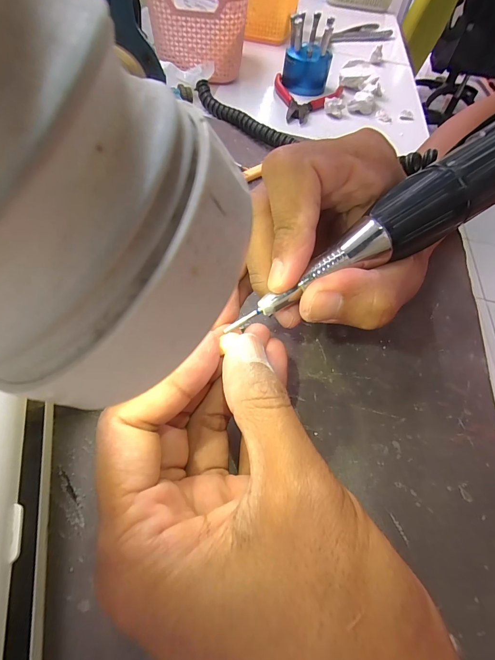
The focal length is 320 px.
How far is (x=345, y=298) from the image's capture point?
112mm

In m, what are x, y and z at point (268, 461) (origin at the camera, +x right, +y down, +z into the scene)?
(0.006, 0.037, 0.090)

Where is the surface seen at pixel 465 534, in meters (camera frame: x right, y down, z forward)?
(0.095, 0.089, 0.141)

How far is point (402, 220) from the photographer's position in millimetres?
114

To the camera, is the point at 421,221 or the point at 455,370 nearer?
the point at 421,221

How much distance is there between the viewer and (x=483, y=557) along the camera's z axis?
13.7cm

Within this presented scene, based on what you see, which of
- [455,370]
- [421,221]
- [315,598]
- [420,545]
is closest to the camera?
[315,598]

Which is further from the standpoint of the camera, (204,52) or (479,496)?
(204,52)

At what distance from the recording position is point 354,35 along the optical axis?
0.603 m

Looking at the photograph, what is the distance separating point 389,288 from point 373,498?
0.320ft

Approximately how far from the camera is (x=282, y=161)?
10.3cm

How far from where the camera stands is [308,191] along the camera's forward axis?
0.105 meters

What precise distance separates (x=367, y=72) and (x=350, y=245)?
0.457m

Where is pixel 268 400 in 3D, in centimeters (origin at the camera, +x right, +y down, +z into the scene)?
(0.6, 2.2, 9.9)

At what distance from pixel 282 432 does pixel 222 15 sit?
1.499ft

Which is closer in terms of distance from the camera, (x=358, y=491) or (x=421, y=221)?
(x=421, y=221)

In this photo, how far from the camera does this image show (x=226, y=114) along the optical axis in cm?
34.0

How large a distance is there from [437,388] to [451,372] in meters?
0.017

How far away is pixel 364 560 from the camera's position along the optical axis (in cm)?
7.5

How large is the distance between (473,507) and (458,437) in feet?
0.105

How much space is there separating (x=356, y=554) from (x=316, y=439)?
0.083m

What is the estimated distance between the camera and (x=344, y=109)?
382mm

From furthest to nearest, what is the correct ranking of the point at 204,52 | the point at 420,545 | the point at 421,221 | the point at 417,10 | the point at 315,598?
the point at 417,10 > the point at 204,52 > the point at 420,545 > the point at 421,221 > the point at 315,598
